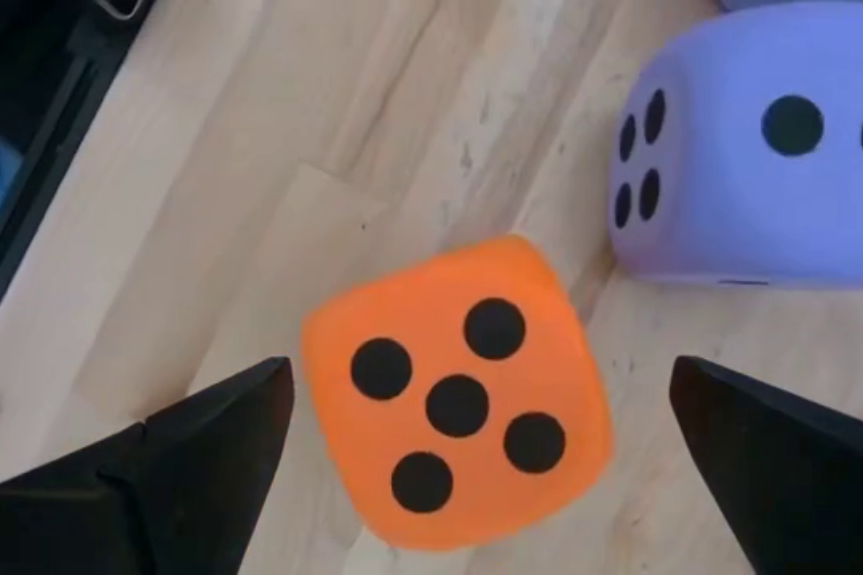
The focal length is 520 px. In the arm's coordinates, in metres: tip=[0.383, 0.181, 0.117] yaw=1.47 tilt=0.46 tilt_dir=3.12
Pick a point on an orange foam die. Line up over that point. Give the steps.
Orange foam die: pixel (457, 393)
Going straight down, the gripper lands at: (475, 371)
Error right in the picture ≈ -0.005 m
Error up in the picture ≈ -0.006 m
Picture right, in the arm's axes = (cos(yaw), sin(yaw)) = (cos(1.47), sin(1.47)) = (0.101, 0.995)
Picture up, in the arm's axes = (-sin(yaw), cos(yaw)) = (-0.995, 0.101)
Move = error right × picture right + error up × picture up = -0.005 × (0.101, 0.995) + (-0.006) × (-0.995, 0.101) = (0.005, -0.006) m
New position = tip + move = (0.383, 0.181) + (0.005, -0.006) = (0.388, 0.175) m
Distance to move = √(0.005² + (-0.006)²) = 0.008 m
Lined up to begin with (within 0.02 m)? 0.008 < 0.02, so yes
